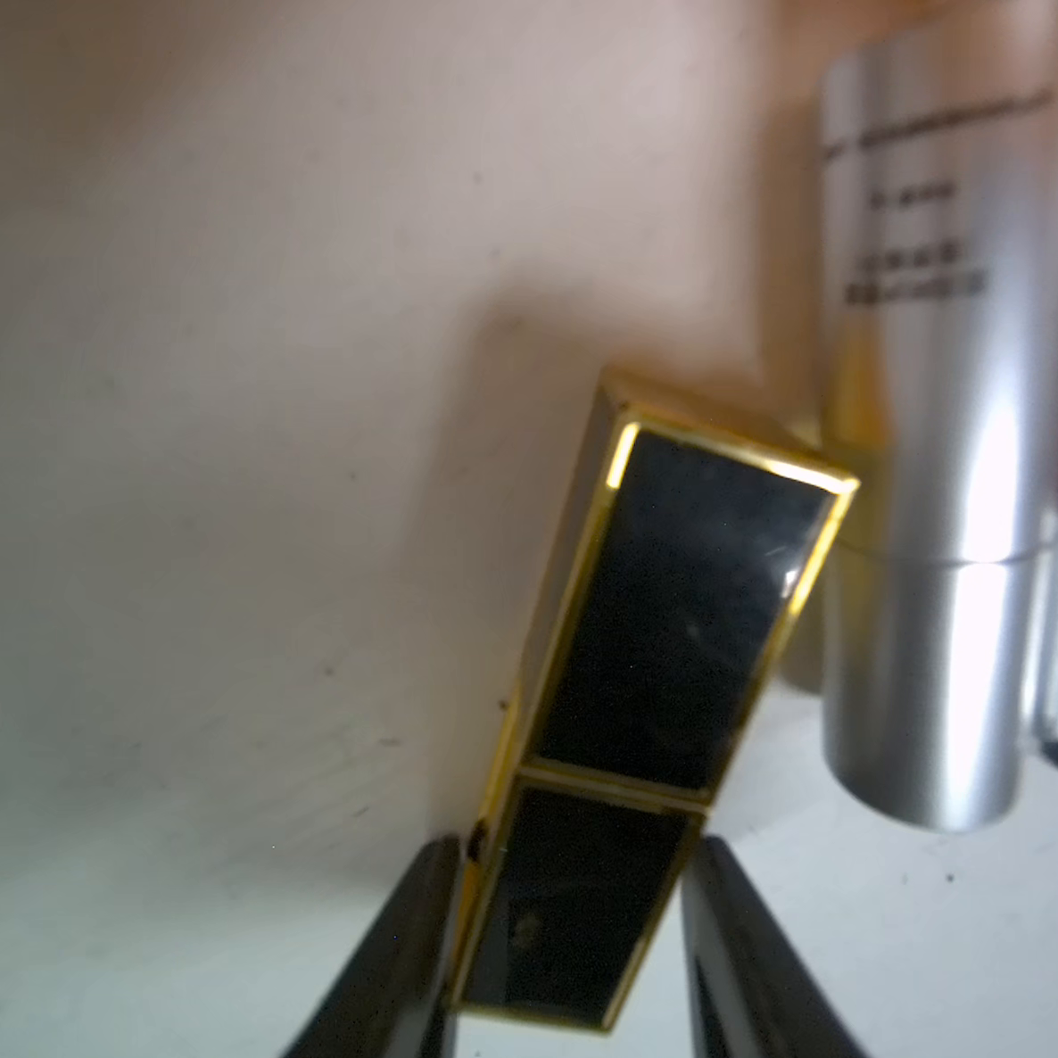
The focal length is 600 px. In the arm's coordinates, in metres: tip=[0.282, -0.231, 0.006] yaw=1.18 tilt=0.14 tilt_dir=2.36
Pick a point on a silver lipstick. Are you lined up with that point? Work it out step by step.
Silver lipstick: at (971, 251)
Going straight down, the gripper lands at: (589, 867)
Offset right in the image ≈ 0.030 m
Offset up in the image ≈ 0.084 m
Image right, in the arm's axes = (cos(yaw), sin(yaw)) = (cos(1.18), sin(1.18)) = (0.381, 0.925)
Image up, in the arm's axes = (-sin(yaw), cos(yaw)) = (-0.925, 0.381)
Move = offset right × image right + offset up × image up = 0.030 × (0.381, 0.925) + 0.084 × (-0.925, 0.381) = (-0.066, 0.060) m
New position = tip + move = (0.282, -0.231) + (-0.066, 0.060) = (0.216, -0.171) m
Length of the move = √((-0.066)² + 0.060²) = 0.089 m
Lined up (within 0.02 m)? 0.089 ≥ 0.02, so no
